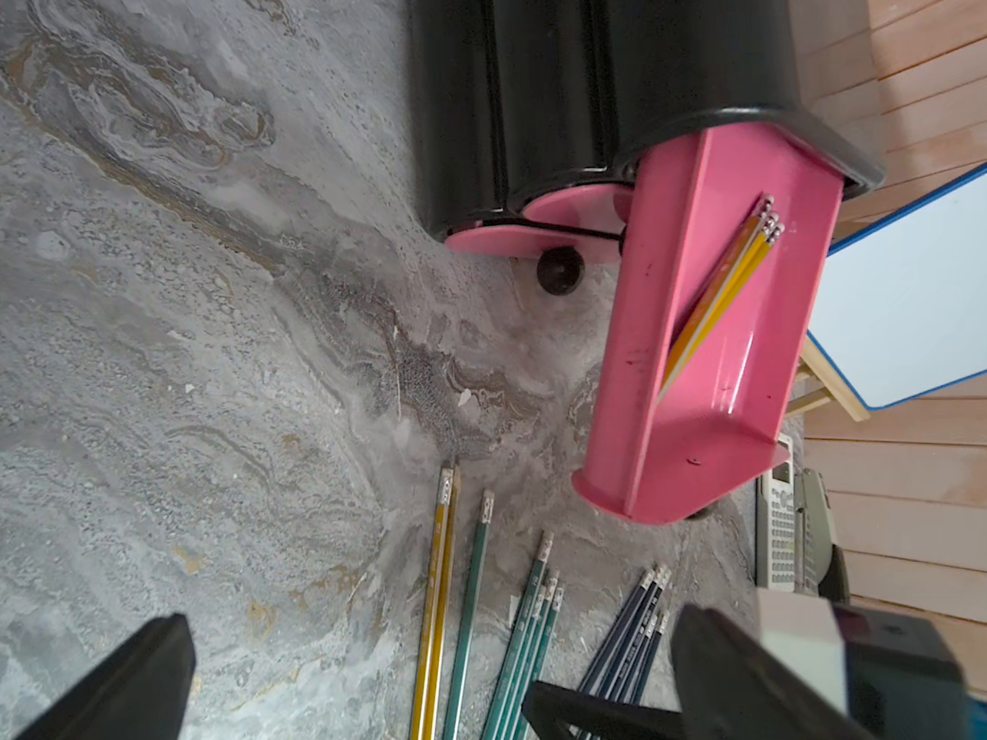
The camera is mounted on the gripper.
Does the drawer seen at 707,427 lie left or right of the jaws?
right
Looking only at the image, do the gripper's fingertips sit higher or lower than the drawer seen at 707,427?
lower
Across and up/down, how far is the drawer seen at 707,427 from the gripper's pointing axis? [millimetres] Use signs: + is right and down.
[166, 96]
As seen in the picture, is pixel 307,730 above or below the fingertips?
below
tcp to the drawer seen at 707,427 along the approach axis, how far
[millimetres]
192
